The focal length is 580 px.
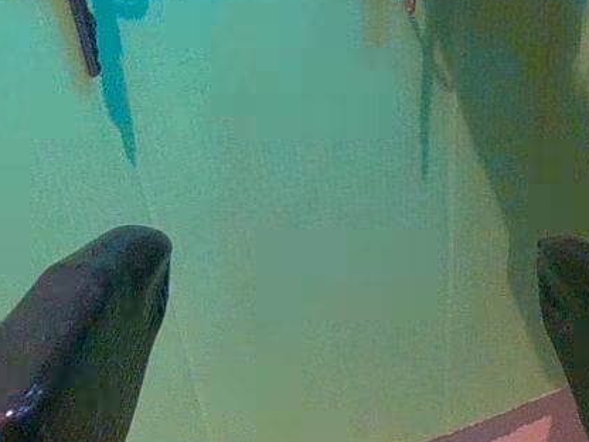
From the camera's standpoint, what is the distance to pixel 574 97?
0.248 m

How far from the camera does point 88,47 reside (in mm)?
173

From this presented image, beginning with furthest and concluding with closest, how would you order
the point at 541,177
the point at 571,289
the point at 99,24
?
the point at 541,177
the point at 99,24
the point at 571,289

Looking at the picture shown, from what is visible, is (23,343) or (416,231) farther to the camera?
(416,231)

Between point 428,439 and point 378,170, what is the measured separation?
17.3 cm

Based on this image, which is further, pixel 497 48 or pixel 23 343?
pixel 497 48

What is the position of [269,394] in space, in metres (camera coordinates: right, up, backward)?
(-0.011, -0.079, -0.266)

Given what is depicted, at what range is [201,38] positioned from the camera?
7.47 inches

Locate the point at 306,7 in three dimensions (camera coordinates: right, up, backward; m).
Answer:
(0.004, 0.073, -0.195)

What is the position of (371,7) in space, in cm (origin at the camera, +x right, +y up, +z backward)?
(2.7, 7.6, -20.2)

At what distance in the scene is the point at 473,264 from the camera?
27.2 centimetres

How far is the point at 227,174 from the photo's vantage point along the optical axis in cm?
21.3

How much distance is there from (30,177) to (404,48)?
139 mm

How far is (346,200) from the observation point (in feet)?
0.768

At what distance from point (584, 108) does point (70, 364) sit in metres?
0.252

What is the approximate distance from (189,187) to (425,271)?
117 mm

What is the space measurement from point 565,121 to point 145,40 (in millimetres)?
183

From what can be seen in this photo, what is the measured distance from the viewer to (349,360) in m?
0.273

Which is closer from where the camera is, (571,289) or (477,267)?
(571,289)

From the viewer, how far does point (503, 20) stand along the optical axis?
221 mm

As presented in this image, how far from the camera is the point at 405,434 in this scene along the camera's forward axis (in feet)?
1.025

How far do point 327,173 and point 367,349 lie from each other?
0.095m

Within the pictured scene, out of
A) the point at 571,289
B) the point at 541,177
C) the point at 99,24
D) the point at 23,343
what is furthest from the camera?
the point at 541,177
